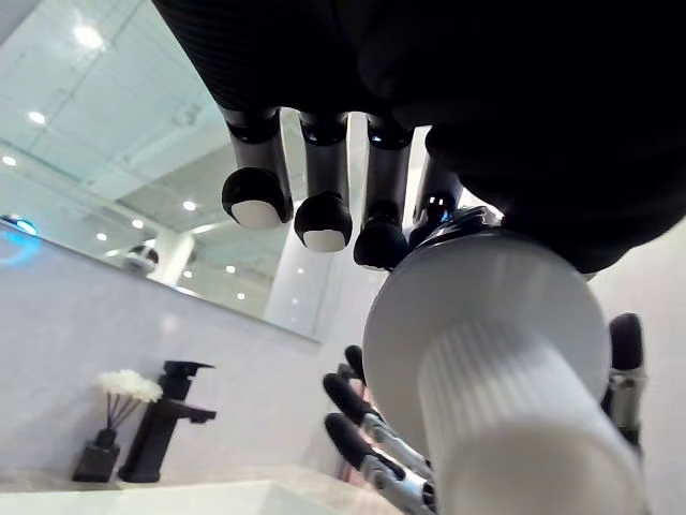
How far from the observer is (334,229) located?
131 millimetres

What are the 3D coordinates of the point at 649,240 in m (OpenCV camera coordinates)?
(0.065, -0.006, 0.072)

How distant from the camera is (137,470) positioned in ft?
1.567

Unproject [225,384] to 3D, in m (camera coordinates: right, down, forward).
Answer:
(-0.254, 0.234, 0.653)

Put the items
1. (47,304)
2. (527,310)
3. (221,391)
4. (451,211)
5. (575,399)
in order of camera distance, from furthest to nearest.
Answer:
(221,391)
(47,304)
(451,211)
(527,310)
(575,399)

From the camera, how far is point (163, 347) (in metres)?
0.564

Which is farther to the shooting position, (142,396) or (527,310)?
(142,396)

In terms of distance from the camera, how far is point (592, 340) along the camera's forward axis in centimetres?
7.4

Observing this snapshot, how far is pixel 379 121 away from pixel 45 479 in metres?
0.615

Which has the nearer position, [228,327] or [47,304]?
[47,304]

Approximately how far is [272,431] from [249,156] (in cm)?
75.2

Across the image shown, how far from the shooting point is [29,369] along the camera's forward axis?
423 millimetres

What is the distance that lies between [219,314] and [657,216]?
0.690 meters

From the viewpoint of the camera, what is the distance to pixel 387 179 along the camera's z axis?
0.130 meters

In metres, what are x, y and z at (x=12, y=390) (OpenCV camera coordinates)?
(-0.434, 0.156, 0.409)

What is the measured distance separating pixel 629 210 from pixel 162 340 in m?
0.645

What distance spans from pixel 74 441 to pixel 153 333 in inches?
6.86

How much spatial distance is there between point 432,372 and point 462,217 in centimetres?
5.5

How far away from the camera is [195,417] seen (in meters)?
0.490

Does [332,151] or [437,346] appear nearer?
[437,346]

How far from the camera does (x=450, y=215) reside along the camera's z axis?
12.4 cm

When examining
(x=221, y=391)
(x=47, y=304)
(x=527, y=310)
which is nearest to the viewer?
(x=527, y=310)

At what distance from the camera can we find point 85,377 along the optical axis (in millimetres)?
469
